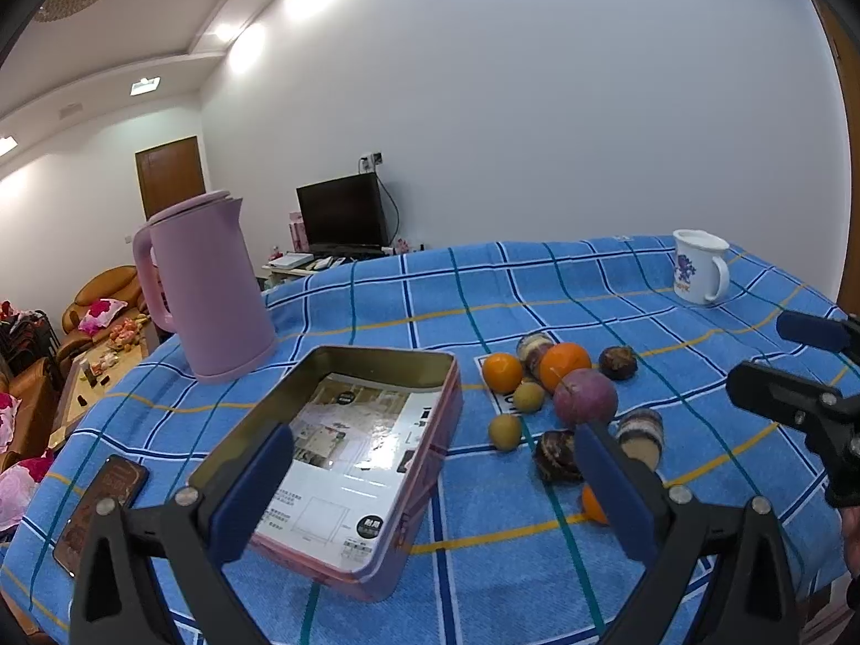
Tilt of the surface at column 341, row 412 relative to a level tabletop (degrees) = 0
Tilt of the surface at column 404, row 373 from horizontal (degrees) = 88
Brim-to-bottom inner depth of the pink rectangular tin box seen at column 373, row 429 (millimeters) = 43
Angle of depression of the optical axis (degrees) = 27
